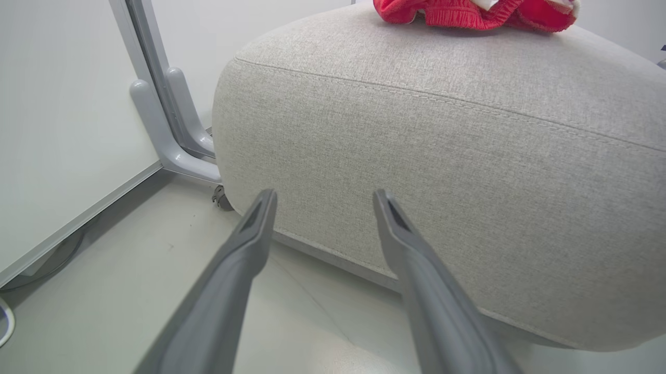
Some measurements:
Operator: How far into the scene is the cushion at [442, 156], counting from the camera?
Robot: 8.2 in.
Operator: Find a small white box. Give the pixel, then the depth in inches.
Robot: No small white box in view.
